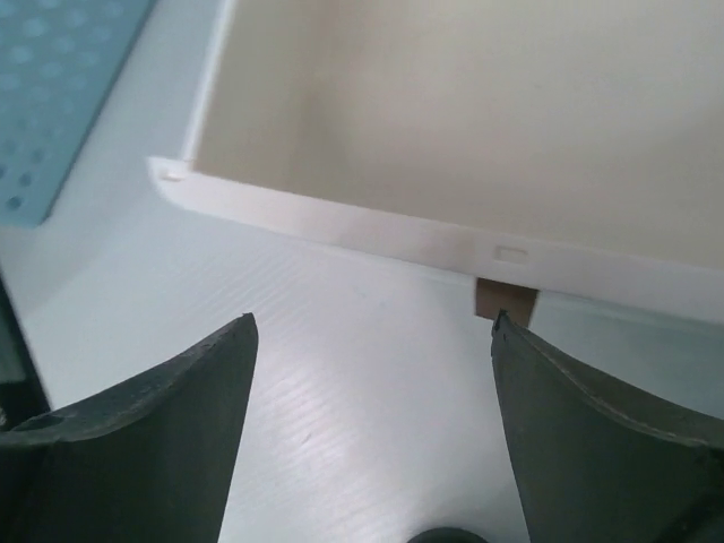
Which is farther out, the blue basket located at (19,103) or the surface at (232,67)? blue basket located at (19,103)
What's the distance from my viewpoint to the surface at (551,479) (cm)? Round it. 10
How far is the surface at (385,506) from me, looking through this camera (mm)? 215
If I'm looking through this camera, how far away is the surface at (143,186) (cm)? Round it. 28
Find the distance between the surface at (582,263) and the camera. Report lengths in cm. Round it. 13
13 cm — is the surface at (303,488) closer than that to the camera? No
